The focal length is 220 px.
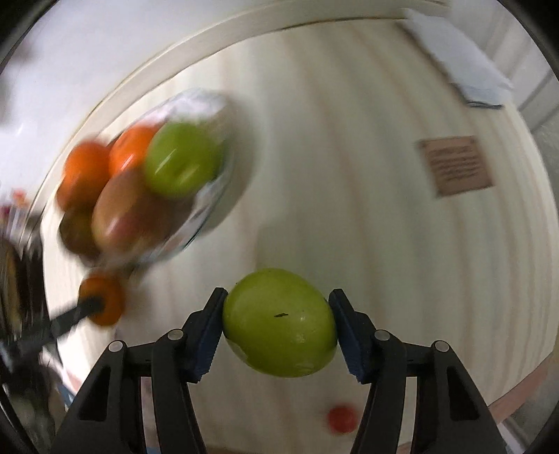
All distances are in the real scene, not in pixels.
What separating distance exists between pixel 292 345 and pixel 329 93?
19.1 centimetres

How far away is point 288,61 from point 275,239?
7.27 inches

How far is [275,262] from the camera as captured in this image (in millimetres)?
156

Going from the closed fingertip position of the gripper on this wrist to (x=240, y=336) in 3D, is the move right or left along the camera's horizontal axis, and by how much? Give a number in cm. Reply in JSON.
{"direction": "left", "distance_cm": 1.7}

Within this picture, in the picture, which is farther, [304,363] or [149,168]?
[149,168]

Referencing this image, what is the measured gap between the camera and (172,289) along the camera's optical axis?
0.586ft

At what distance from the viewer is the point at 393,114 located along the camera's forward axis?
0.461 ft

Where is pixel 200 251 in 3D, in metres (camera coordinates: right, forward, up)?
(-0.065, 0.173, -0.012)

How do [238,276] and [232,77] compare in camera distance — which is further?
[232,77]

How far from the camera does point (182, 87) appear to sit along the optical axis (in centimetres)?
20.6

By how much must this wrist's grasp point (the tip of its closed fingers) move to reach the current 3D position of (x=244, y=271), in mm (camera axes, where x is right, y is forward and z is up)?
(-26, 32, 11)

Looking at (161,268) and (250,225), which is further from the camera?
(161,268)

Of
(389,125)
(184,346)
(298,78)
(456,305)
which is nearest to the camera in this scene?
(184,346)

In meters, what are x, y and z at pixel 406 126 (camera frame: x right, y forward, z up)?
(0.105, 0.137, 0.091)

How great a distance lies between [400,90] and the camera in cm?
13.9

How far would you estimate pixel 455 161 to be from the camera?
0.124 metres

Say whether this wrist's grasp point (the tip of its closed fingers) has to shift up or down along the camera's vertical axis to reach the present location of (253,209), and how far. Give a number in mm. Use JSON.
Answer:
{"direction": "up", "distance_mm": 58}

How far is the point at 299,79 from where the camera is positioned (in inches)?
6.48

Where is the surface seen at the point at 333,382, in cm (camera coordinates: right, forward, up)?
(4.2, 13.6, -11.2)

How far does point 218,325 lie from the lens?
0.303 ft

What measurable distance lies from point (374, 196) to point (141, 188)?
166 millimetres

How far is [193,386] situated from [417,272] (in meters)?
0.225

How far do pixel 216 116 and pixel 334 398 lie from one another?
0.811ft

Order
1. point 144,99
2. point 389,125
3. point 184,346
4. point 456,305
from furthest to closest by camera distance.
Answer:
point 144,99, point 389,125, point 456,305, point 184,346

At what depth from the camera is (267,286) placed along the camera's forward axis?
94mm

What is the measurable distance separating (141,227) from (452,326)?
23.8cm

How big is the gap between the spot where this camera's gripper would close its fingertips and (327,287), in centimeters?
3.6
